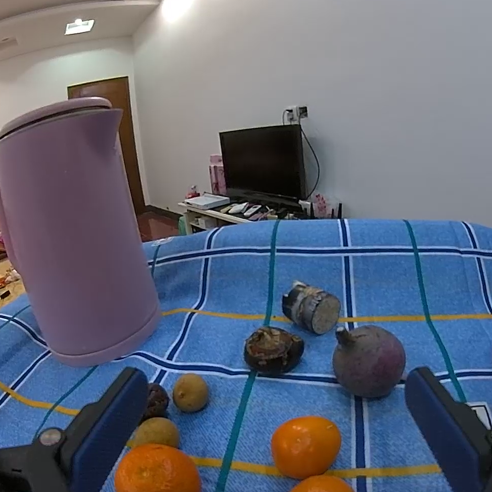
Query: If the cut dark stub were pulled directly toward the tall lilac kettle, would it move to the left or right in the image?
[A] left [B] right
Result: [A] left
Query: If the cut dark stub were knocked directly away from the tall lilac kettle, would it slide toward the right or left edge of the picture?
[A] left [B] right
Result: [B] right
